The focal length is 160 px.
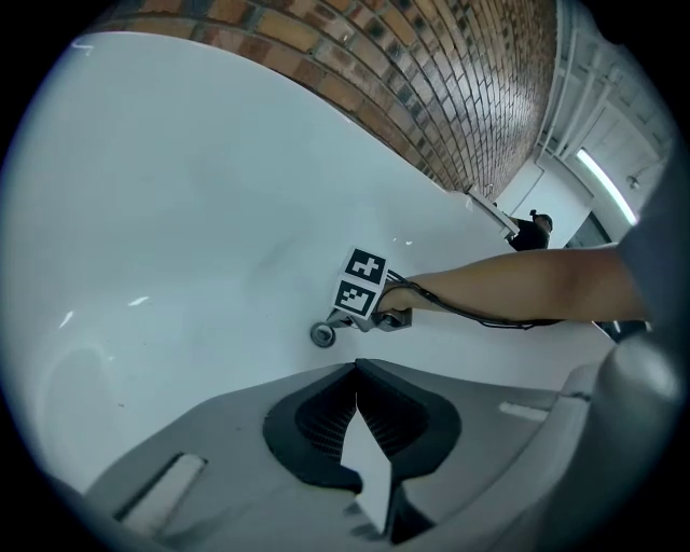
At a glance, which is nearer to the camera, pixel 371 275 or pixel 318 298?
pixel 371 275

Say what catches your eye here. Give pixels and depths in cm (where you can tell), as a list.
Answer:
- stopper (321, 335): 36.3 cm
- brick wall (431, 87)

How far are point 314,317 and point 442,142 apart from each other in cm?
82.1

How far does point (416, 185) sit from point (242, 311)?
1.710 ft

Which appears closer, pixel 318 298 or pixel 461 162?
pixel 318 298

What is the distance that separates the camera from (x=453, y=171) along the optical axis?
72.3 cm

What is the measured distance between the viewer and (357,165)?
0.336 metres

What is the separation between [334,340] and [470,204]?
861mm

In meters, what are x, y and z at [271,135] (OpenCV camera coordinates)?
(-0.128, -0.237, 0.205)

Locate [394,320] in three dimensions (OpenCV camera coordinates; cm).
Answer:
(8.0, 7.6, 26.9)

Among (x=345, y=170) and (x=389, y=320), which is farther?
(x=345, y=170)

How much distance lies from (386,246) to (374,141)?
27.5cm

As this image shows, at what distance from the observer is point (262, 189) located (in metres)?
0.263

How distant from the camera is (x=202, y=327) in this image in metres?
0.242

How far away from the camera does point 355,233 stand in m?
0.436

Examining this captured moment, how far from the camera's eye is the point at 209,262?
26.6cm

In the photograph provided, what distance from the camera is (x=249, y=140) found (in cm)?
19.2

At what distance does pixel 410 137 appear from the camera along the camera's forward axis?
0.424m
